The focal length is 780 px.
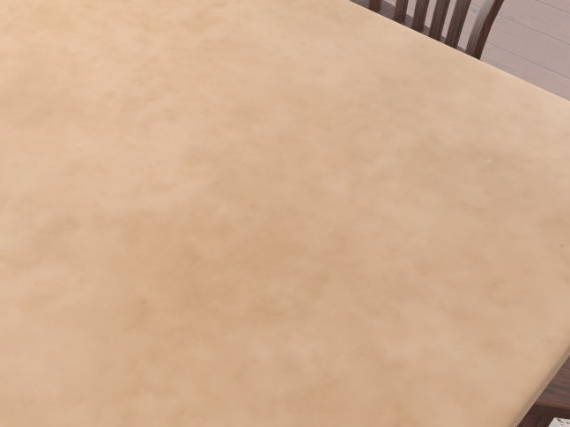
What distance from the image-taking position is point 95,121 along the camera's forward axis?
0.81m

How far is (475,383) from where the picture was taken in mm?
591

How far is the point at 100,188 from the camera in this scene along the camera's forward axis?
0.74m

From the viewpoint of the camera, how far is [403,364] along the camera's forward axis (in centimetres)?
60

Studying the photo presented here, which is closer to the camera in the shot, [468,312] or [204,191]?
[468,312]

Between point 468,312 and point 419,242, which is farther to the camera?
point 419,242

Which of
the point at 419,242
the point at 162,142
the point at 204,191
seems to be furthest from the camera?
the point at 162,142

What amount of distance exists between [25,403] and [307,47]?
49cm

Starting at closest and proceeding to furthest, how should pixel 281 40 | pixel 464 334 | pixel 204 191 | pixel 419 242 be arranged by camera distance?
pixel 464 334 → pixel 419 242 → pixel 204 191 → pixel 281 40

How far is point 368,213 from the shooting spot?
709 millimetres

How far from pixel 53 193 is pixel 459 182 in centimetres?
38

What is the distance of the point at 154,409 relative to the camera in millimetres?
583

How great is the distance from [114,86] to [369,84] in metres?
0.28

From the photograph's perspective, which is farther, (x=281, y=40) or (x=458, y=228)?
(x=281, y=40)

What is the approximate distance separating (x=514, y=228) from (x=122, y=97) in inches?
16.7

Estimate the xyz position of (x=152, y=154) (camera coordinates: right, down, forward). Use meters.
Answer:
(-0.13, -0.06, 0.77)

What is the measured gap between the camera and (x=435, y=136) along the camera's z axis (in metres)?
0.78

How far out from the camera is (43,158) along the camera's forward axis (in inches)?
30.3

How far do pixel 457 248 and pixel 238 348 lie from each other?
210mm

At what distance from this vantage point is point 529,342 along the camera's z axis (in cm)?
61

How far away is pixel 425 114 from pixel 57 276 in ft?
1.29

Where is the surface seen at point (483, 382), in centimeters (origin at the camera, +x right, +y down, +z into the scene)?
(15, 13, 59)

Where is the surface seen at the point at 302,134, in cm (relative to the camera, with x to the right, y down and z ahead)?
(2, -8, 78)
